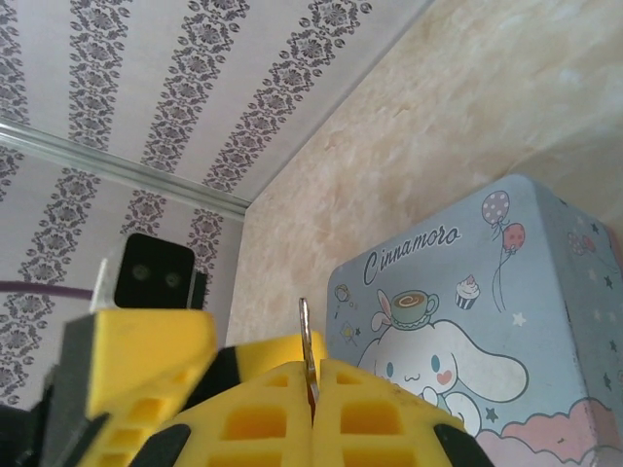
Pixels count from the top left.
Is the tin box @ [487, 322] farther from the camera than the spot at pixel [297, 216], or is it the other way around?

spot at pixel [297, 216]

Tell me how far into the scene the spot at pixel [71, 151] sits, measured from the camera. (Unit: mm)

759

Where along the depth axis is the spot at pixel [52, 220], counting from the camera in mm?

715

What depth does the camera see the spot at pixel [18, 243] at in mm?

674

